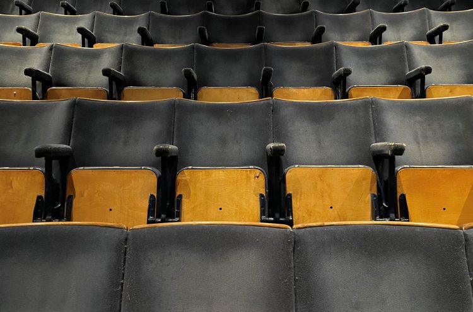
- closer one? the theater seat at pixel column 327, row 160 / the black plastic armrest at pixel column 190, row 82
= theater seat
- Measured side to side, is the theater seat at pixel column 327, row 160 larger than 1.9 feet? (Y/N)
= N
